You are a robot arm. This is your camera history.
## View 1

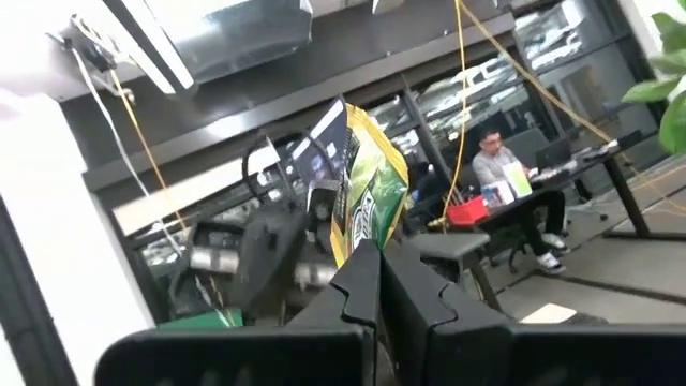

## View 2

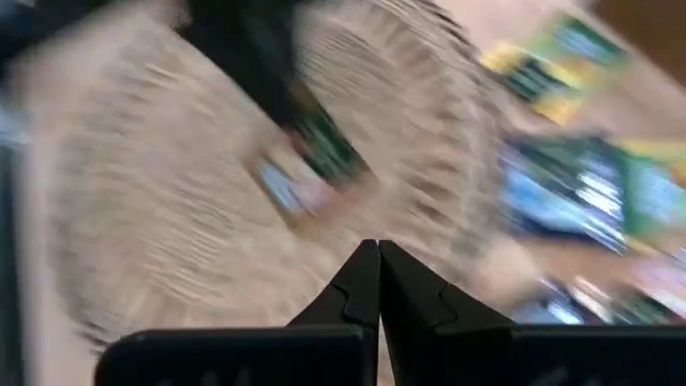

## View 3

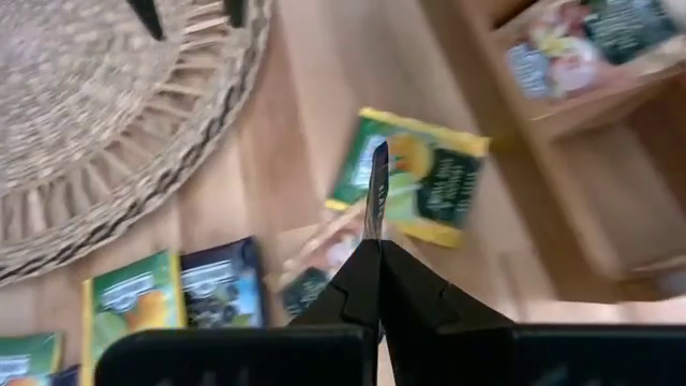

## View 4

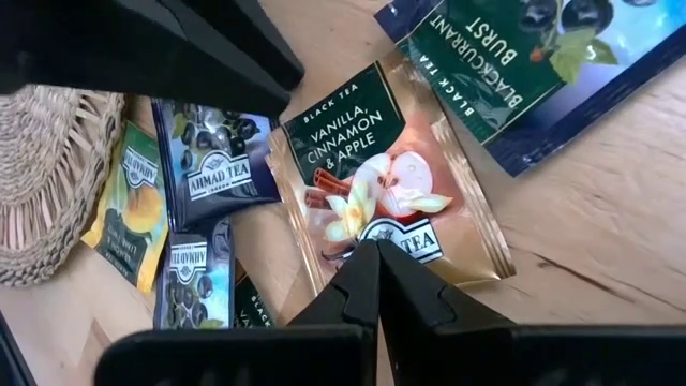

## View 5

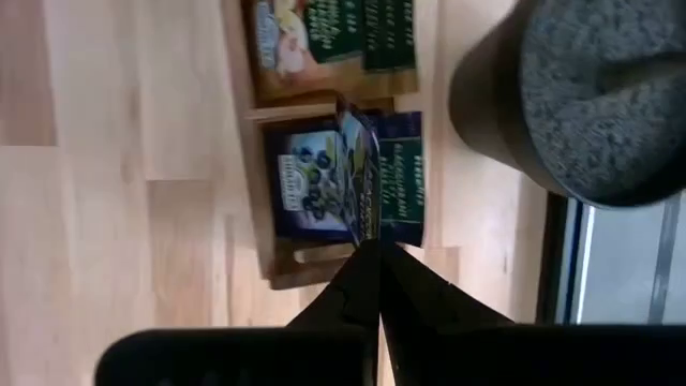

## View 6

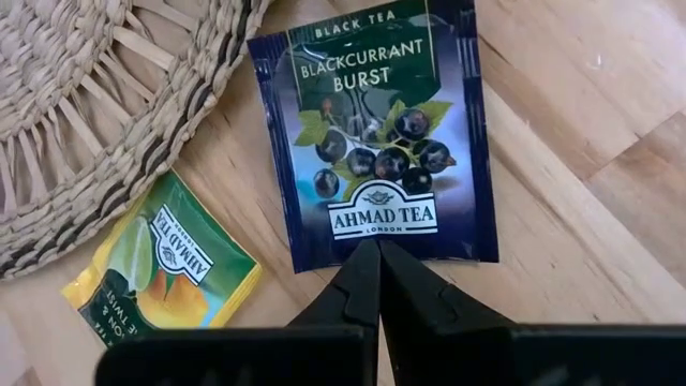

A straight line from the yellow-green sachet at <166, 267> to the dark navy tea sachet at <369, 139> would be 0.1 metres long.
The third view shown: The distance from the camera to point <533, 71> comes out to 0.2 metres.
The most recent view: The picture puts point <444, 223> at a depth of 0.1 metres.
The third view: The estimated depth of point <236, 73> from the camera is 0.2 metres.
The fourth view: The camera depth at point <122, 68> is 0.1 metres.
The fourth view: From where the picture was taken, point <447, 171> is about 0.1 metres away.
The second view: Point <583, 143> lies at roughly 0.2 metres from the camera.
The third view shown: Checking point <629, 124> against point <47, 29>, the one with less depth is point <629, 124>.
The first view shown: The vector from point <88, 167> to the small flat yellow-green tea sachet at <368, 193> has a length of 4.0 metres.
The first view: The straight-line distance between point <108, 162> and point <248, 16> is 2.0 metres.
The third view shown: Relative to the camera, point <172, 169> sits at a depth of 0.2 metres.
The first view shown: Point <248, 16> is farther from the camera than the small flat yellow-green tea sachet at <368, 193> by 2.6 metres.
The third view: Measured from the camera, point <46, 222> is 0.2 metres away.
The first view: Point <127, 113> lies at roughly 3.4 metres from the camera.
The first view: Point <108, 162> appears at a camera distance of 3.3 metres.
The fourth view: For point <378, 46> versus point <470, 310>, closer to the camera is point <470, 310>.
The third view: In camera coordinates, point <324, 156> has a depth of 0.2 metres.
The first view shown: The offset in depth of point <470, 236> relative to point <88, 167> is -2.2 metres.
